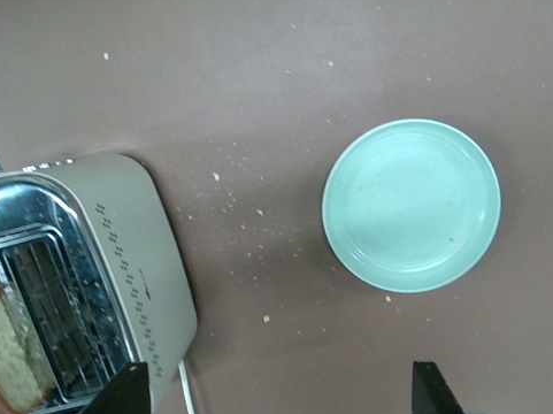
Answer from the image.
**Question:** lateral delta fingertips to the toaster
(in centimetres) Digits only. Count left as positive.
**Answer:** 17.6

**Question:** How much left-right adjustment before the fingers are lined up with the mint-green plate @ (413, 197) in centimetres? Digits only. Count left as positive.
**Answer:** -12.8

**Question:** What's the approach-axis offset to the mint-green plate from the fingertips in centimetres? Digits only.
**Answer:** 35.7

**Question:** Range to the toaster in centimetres? Digits only.
**Answer:** 34.6

**Question:** The mint-green plate: does the gripper go up or down in its camera picture to point straight at it?
**Answer:** up

